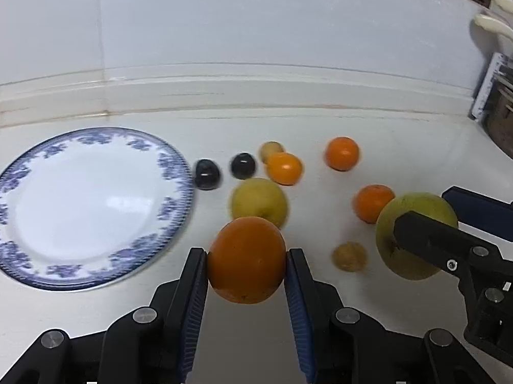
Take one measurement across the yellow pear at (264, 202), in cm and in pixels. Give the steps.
Physical size: about 4.9 cm
Edges: (230, 195), (289, 207)
Size in the image = sqrt((289 - 230)^2 + (207 - 195)^2) = 60 px
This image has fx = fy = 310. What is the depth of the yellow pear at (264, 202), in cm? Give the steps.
Depth = focal length * physical size / size in the image = 310 * 4.9 / 60 = 25.3 cm
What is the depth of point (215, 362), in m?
0.181
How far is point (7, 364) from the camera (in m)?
0.144
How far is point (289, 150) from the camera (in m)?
0.379
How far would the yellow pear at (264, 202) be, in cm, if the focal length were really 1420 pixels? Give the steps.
Depth = focal length * physical size / size in the image = 1420 * 4.9 / 60 = 116.0 cm
